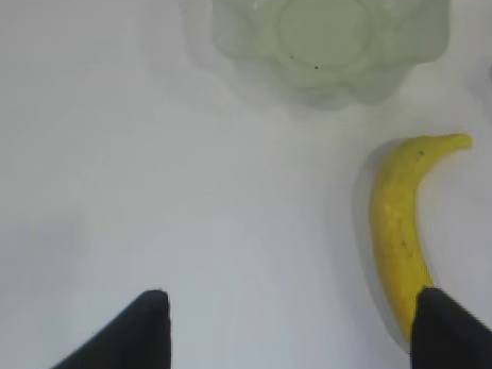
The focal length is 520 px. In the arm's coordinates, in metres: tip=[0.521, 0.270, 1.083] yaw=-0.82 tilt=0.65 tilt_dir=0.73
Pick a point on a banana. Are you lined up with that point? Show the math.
Banana: pixel (400, 258)
Spot straight below the gripper: (278, 338)
Gap right in the image ≈ 0.091 m
Gap up in the image ≈ 0.058 m
Image right, in the arm's axes = (cos(yaw), sin(yaw)) = (cos(-0.82), sin(-0.82)) = (0.682, -0.731)
Image up, in the arm's axes = (-sin(yaw), cos(yaw)) = (0.731, 0.682)
Move = gap right × image right + gap up × image up = 0.091 × (0.682, -0.731) + 0.058 × (0.731, 0.682) = (0.104, -0.027) m
New position = tip + move = (0.521, 0.270) + (0.104, -0.027) = (0.625, 0.243) m
Length of the move = √(0.104² + (-0.027)²) = 0.107 m
Lined up (within 0.02 m)? 0.107 ≥ 0.02, so no
